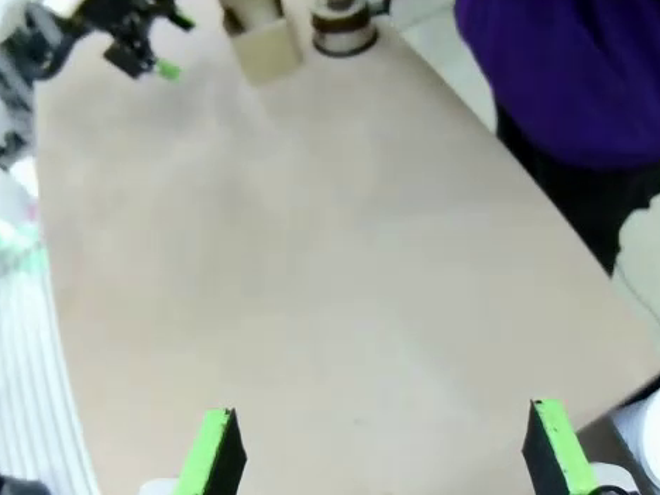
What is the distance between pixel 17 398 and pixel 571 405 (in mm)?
814

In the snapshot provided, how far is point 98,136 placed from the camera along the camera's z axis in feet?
2.480

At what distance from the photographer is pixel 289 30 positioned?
66.9cm

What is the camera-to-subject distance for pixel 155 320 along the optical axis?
574mm

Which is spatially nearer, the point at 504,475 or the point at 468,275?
the point at 504,475

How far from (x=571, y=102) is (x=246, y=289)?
0.409m

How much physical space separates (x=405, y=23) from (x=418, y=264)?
1.845 meters

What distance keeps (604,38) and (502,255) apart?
0.253m

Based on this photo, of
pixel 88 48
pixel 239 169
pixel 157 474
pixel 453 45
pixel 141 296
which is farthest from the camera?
pixel 453 45

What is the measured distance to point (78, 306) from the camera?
23.89 inches

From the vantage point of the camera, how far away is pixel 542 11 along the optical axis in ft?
1.416

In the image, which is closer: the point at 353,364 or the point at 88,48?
the point at 353,364

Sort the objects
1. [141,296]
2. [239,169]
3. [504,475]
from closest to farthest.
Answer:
[504,475]
[141,296]
[239,169]

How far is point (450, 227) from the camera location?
562mm

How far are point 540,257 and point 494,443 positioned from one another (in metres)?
0.208

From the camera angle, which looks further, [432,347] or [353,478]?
[432,347]

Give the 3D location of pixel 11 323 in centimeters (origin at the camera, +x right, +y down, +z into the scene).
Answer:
(-57.4, 12.6, 79.4)

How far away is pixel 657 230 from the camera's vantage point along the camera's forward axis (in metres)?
1.428

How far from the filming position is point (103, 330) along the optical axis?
1.912 ft

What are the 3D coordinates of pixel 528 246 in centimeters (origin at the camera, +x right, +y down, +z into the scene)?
(21.7, -0.4, 53.4)

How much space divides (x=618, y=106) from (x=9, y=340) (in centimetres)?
96.9

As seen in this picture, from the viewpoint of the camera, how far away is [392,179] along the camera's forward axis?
0.606m

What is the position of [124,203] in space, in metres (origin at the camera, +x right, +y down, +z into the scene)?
(-0.284, -0.064, 0.673)
